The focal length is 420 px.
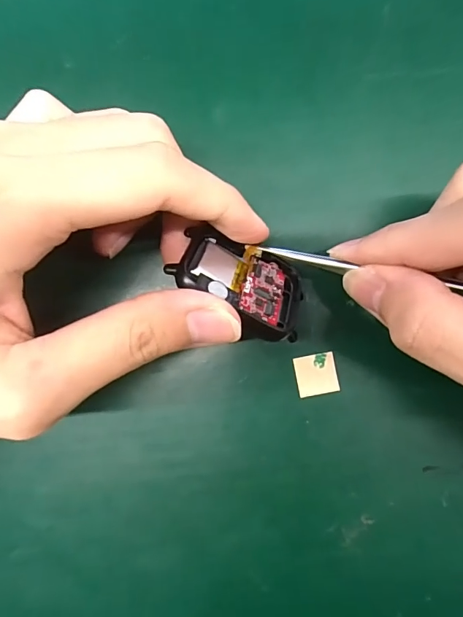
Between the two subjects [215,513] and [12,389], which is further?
[215,513]

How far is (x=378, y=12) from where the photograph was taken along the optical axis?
0.165m

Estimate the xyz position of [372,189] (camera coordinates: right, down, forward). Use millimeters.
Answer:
(54, -45, 161)

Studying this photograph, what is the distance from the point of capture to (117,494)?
164mm

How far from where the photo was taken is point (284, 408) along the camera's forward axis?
0.162m

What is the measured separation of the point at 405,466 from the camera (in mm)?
162

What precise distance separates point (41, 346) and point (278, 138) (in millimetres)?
118

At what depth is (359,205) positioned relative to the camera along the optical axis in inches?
6.39

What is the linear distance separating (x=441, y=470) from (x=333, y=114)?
0.474ft

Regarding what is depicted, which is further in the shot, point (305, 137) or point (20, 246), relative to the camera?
point (305, 137)

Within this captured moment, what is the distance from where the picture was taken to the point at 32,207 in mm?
100

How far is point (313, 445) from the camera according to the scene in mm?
163

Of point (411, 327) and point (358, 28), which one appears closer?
point (411, 327)

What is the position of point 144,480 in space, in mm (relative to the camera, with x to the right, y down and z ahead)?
(-34, 67, 164)

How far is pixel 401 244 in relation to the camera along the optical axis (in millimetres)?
125

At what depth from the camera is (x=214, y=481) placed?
0.163m

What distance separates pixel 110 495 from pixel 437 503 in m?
0.125

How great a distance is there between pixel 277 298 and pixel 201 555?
10.4 centimetres

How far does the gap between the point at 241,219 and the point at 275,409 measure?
7.4cm

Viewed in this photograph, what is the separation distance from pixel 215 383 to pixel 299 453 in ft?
0.139

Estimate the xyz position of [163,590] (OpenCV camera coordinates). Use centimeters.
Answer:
(-2.6, 10.9, 16.3)
